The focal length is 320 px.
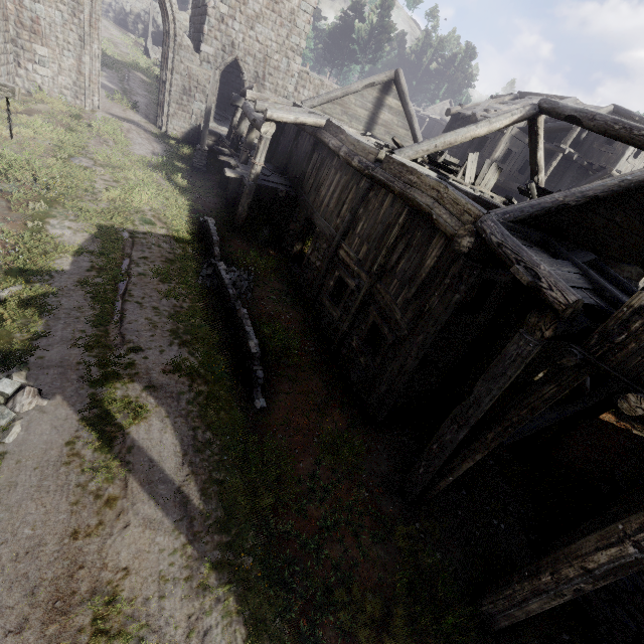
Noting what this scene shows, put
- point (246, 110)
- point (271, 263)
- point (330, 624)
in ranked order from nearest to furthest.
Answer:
point (330, 624), point (271, 263), point (246, 110)

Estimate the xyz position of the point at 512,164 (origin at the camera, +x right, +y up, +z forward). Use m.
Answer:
(13.32, 11.00, 22.50)

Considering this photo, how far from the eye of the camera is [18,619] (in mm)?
4094

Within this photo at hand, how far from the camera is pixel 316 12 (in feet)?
182

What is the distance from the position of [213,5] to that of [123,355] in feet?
69.5

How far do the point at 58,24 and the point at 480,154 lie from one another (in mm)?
24840

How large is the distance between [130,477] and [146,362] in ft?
9.00

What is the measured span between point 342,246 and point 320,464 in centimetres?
679

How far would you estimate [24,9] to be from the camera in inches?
595

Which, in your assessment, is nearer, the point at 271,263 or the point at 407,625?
the point at 407,625

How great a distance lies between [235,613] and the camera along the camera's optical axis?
4.94 m

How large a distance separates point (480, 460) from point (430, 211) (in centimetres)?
699

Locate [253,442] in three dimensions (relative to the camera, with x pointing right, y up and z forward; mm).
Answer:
(-1497, -2611, 6992)

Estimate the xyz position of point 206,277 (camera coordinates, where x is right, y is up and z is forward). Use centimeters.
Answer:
(-399, 155, 1116)

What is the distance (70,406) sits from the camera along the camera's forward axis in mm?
6250

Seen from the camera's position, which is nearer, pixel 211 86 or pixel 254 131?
pixel 254 131

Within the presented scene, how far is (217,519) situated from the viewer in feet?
19.0

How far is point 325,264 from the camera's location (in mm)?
11516

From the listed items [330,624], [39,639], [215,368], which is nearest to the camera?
[39,639]

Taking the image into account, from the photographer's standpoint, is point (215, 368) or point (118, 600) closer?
point (118, 600)

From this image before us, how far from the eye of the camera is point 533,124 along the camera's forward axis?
1091 cm

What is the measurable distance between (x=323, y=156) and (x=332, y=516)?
12146 millimetres

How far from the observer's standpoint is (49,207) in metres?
10.7
